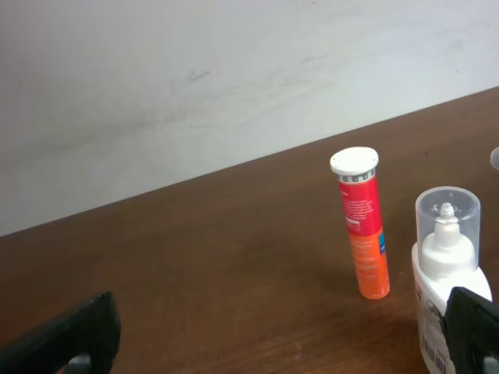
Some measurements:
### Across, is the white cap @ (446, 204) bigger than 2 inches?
no

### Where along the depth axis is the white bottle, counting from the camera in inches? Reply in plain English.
As far as I can tell, the white bottle is 7.0 inches from the camera.

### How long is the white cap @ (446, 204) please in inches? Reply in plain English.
Based on the photo, the length of the white cap @ (446, 204) is estimated at 1.9 inches.

